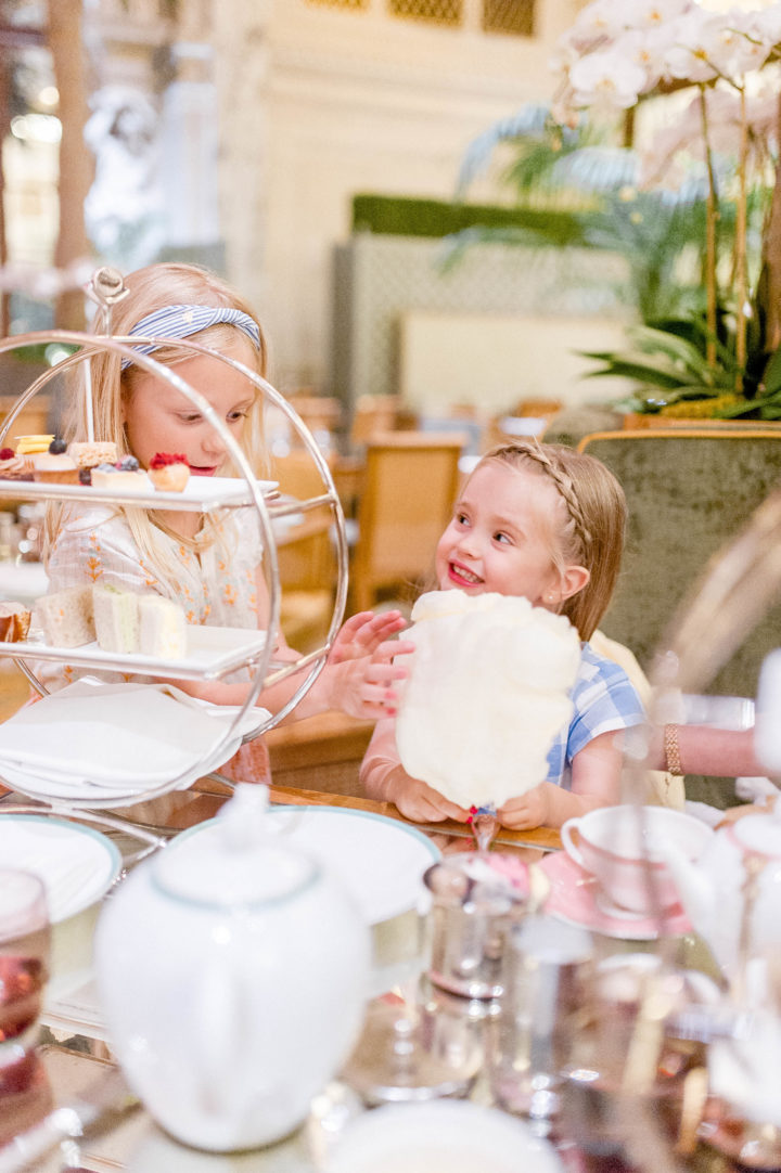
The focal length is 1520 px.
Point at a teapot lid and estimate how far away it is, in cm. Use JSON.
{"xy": [235, 858], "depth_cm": 73.4}
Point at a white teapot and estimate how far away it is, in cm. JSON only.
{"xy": [232, 980], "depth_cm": 70.3}
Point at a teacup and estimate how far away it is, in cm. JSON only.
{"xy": [634, 852], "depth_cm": 89.8}
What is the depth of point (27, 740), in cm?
104.5
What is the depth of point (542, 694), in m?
0.92
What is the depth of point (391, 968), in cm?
89.4
